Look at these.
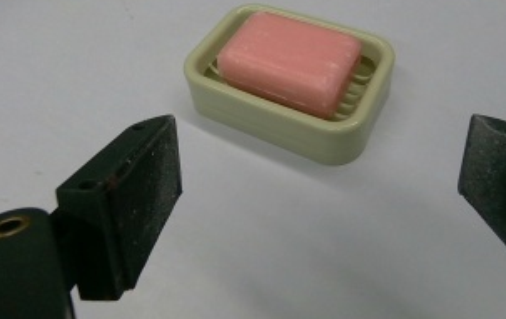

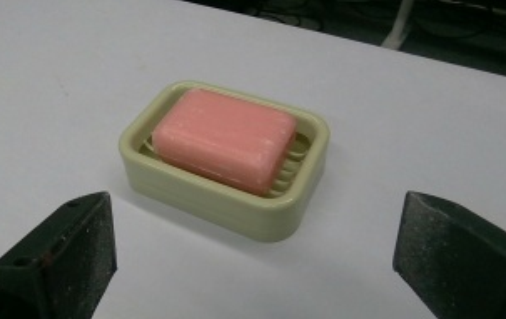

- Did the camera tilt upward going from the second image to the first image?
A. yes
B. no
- B.
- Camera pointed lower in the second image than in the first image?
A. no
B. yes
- A.
